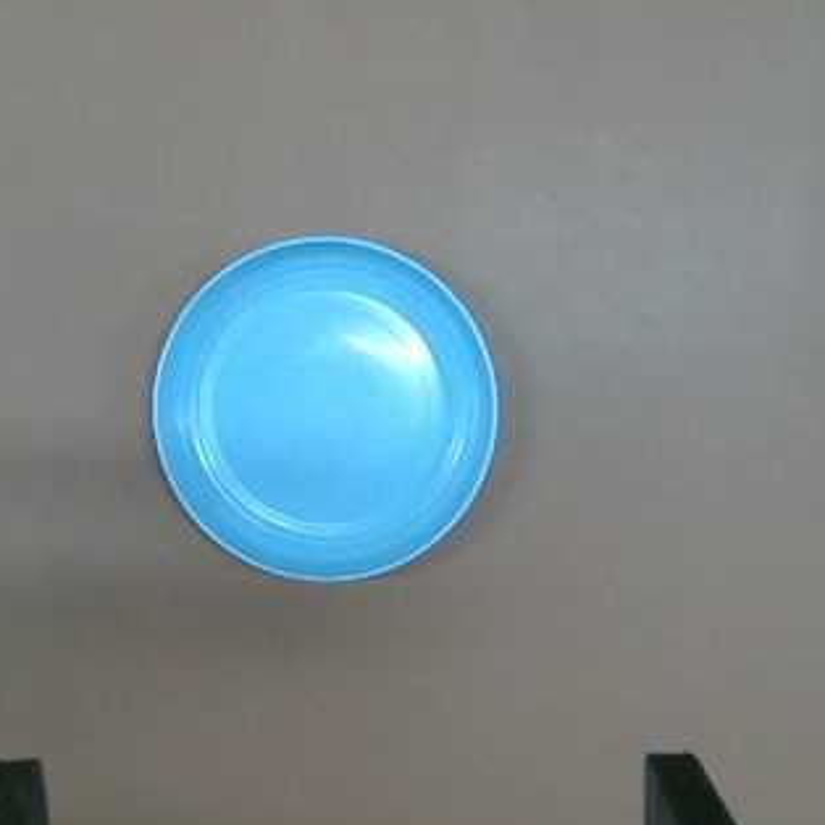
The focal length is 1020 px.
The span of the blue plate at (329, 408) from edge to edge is 20 centimetres.
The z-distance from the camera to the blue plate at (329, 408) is 60 centimetres.
